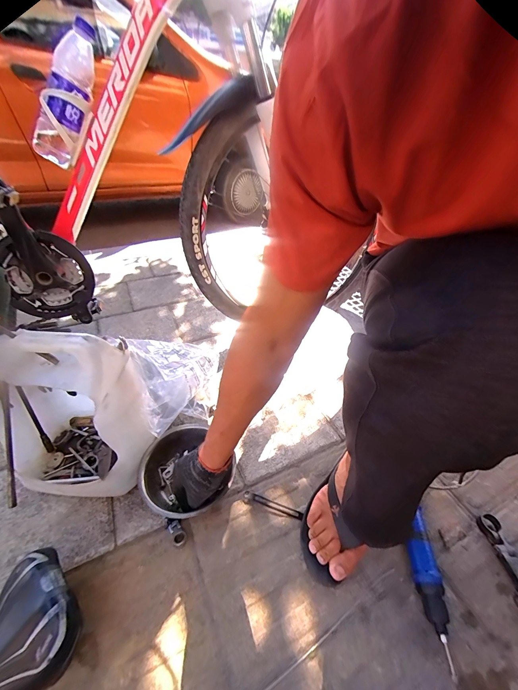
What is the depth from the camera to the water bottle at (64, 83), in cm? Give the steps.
Edge pixels: (80, 16), (54, 164)
True size across the view ≈ 28.7 cm
Size in pixels = √((80 - 54)² + (164 - 16)²) = 150 px
Focal length ≈ 280 px
Depth = focal length · true size / size in pixels = 280 · 28.7 / 150 = 53.6 cm
